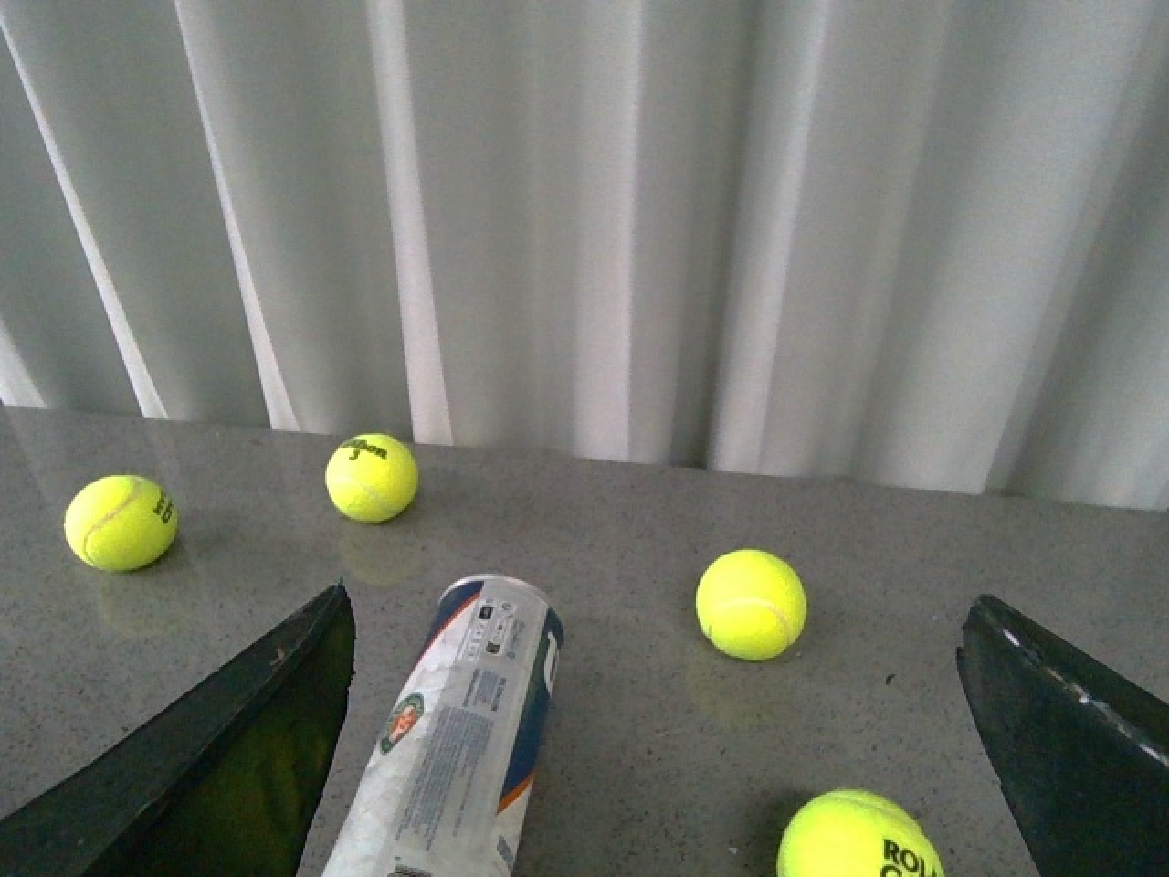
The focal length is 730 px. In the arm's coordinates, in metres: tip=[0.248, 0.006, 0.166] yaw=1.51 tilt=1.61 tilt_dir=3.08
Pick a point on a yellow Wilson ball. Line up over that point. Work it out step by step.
Yellow Wilson ball: at (749, 602)
Spot straight below the gripper: below the picture
Offset right in the picture ≈ 0.083 m
Offset up in the picture ≈ 0.257 m
Picture right, in the arm's axes = (cos(yaw), sin(yaw)) = (cos(1.51), sin(1.51)) = (0.061, 0.998)
Picture up, in the arm's axes = (-sin(yaw), cos(yaw)) = (-0.998, 0.061)
Move = offset right * picture right + offset up * picture up = 0.083 * (0.061, 0.998) + 0.257 * (-0.998, 0.061) = (-0.251, 0.099) m
Goal = tip + move = (0.248, 0.006) + (-0.251, 0.099) = (-0.003, 0.105) m
Distance to move = sqrt((-0.251)^2 + 0.099^2) = 0.270 m
Lined up before moving (within 0.02 m)? 0.270 >= 0.02, so no
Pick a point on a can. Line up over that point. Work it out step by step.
Can: at (444, 790)
Spot straight below the gripper: below the picture
Offset right in the picture ≈ -0.070 m
Offset up in the picture ≈ 0.121 m
Picture right, in the arm's axes = (cos(yaw), sin(yaw)) = (cos(1.51), sin(1.51)) = (0.061, 0.998)
Picture up, in the arm's axes = (-sin(yaw), cos(yaw)) = (-0.998, 0.061)
Move = offset right * picture right + offset up * picture up = -0.070 * (0.061, 0.998) + 0.121 * (-0.998, 0.061) = (-0.125, -0.062) m
Goal = tip + move = (0.248, 0.006) + (-0.125, -0.062) = (0.123, -0.056) m
Distance to move = sqrt((-0.125)^2 + (-0.062)^2) = 0.140 m
Lined up before moving (within 0.02 m)? 0.140 >= 0.02, so no
